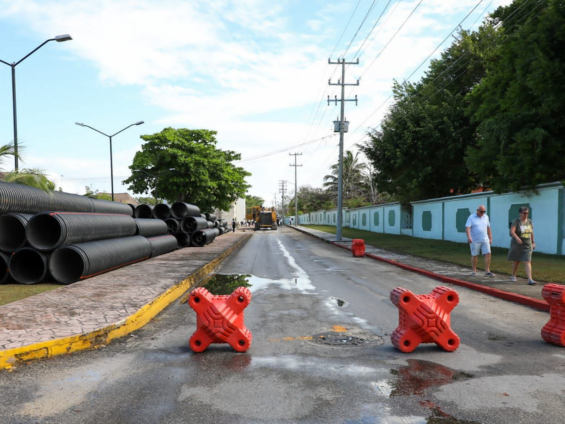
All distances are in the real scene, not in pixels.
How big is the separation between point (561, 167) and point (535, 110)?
2315mm

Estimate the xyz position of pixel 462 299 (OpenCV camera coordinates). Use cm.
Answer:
(340, 166, 840)

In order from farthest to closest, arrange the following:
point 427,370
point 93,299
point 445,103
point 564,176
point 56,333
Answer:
1. point 445,103
2. point 564,176
3. point 93,299
4. point 56,333
5. point 427,370

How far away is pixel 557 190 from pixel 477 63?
1444 centimetres

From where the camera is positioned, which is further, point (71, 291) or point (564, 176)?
point (564, 176)

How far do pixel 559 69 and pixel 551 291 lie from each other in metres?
12.9

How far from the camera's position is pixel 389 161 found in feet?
91.6

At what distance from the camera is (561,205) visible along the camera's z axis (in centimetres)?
1518

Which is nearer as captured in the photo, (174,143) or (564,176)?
(564,176)

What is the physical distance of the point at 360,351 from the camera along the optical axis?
515 centimetres

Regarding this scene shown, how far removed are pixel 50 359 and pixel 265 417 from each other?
299 centimetres

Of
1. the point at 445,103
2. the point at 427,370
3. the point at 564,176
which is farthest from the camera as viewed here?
the point at 445,103

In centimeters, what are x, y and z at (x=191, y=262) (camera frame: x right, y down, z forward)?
(-307, 170, 1480)

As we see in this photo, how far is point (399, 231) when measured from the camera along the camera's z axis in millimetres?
33992

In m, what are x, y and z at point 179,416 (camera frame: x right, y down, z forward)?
(-0.81, 1.61, 3.48)

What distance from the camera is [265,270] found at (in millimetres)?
13659

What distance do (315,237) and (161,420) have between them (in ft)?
107

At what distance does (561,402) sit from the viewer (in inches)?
143

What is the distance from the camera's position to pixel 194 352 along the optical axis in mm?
5210

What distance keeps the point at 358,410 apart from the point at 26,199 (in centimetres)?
989

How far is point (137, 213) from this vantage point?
69.2ft

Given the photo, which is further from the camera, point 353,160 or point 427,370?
point 353,160

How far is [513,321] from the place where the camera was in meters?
6.57
